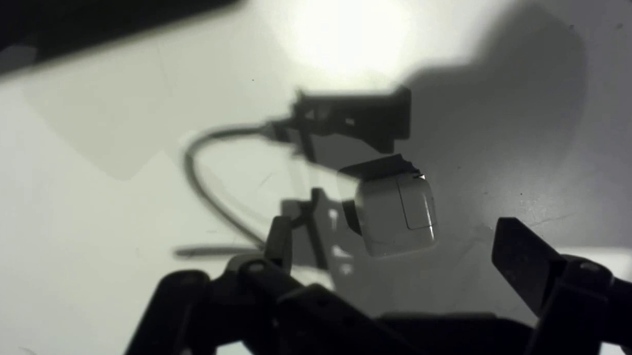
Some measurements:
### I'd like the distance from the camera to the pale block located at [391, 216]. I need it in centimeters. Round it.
approximately 22 cm

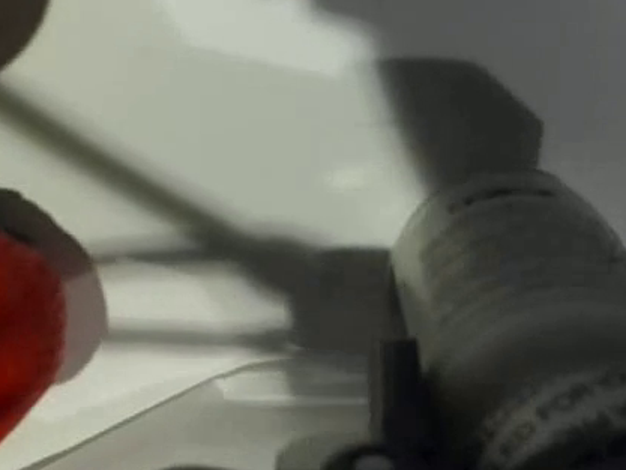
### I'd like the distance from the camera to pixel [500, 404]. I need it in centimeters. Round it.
approximately 15 cm

